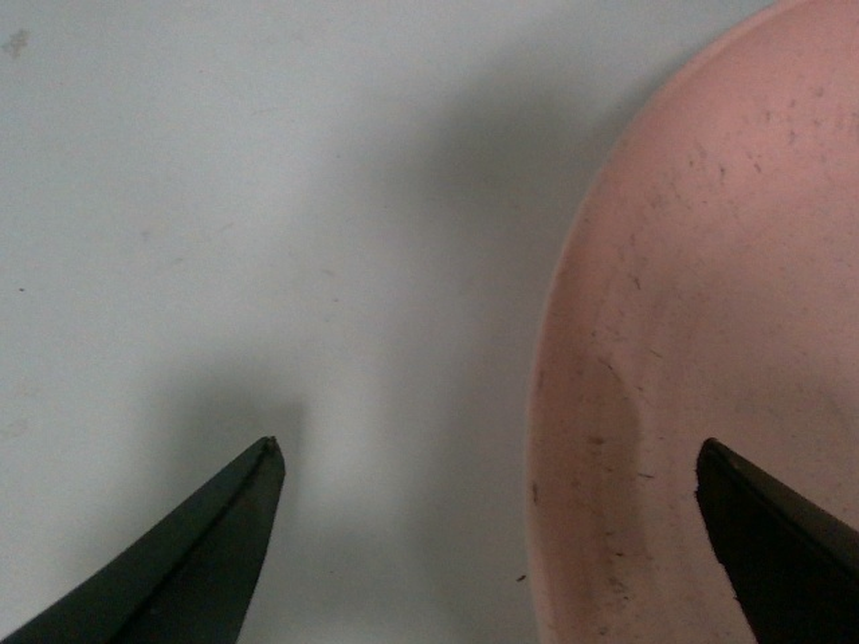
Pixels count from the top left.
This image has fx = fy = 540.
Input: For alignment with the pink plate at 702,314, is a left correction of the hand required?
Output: nope
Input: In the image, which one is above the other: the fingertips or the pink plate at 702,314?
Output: the pink plate at 702,314
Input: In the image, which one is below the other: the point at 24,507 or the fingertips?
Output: the point at 24,507
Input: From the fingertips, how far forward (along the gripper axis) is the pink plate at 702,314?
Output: 3 cm
